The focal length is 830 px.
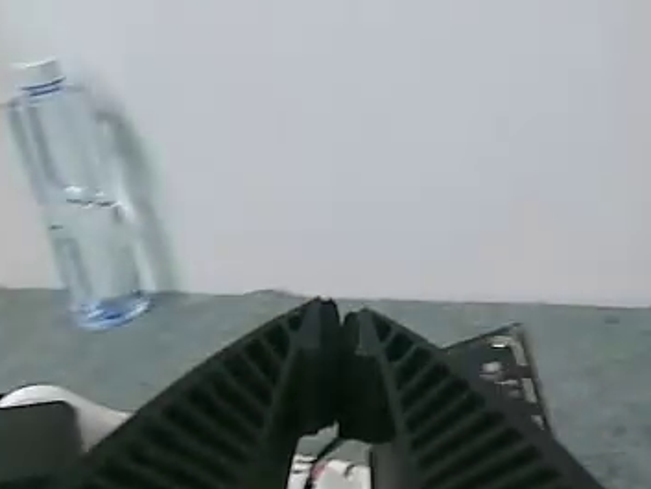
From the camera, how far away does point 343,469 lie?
0.50 meters

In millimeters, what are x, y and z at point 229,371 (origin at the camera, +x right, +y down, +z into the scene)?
(-12, 17, 113)

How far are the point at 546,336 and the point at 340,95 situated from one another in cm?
23.8

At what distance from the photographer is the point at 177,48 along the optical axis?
2.210 ft

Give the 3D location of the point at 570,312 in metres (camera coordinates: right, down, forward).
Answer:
(0.183, 0.052, 0.614)

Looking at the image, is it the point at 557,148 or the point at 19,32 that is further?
the point at 19,32

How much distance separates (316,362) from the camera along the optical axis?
0.12 m

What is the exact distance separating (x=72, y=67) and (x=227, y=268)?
215 millimetres

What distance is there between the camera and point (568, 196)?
0.60 meters

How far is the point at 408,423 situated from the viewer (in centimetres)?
10.4

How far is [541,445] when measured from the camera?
0.10m

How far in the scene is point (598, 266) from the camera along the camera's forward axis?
0.61 m

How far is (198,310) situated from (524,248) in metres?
0.28

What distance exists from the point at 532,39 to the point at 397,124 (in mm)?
123

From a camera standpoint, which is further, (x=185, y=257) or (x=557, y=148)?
(x=185, y=257)

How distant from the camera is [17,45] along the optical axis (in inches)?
28.94

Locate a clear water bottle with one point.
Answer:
(80,211)

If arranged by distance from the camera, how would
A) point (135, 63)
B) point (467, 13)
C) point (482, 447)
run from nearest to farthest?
point (482, 447), point (467, 13), point (135, 63)
